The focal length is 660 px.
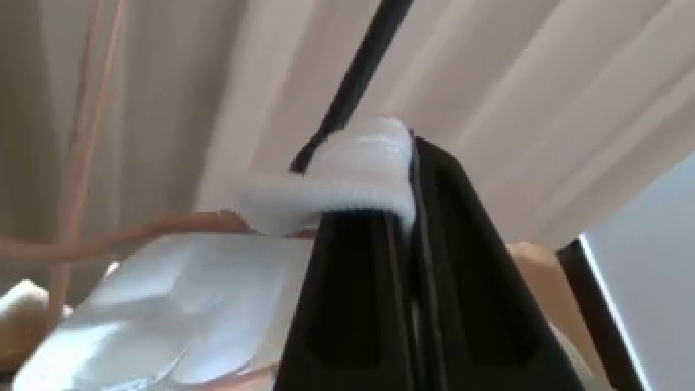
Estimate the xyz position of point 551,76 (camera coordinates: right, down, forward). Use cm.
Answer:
(27.1, -16.0, 87.7)

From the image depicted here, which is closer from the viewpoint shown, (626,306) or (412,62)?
(412,62)

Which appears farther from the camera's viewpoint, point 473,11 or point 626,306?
point 626,306

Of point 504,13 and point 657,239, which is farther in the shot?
point 657,239

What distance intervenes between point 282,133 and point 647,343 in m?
0.931

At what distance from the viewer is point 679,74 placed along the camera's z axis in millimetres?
926

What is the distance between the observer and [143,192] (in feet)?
3.082

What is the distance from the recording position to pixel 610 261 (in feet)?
4.565

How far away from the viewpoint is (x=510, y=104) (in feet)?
3.017

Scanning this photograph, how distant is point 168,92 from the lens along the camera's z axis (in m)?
0.768

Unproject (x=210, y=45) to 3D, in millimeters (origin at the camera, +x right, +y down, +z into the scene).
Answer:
(-149, -163, 708)

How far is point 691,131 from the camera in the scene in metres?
1.086

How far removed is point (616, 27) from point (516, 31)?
134 millimetres

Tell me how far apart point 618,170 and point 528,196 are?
0.536 ft

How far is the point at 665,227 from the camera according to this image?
127.2cm

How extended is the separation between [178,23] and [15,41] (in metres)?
0.163

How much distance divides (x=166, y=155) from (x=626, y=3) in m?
0.607

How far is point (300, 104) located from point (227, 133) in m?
0.110

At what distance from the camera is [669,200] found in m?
1.259

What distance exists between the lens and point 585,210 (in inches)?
51.84

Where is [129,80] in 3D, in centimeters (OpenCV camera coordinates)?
(-24.8, -13.1, 73.8)
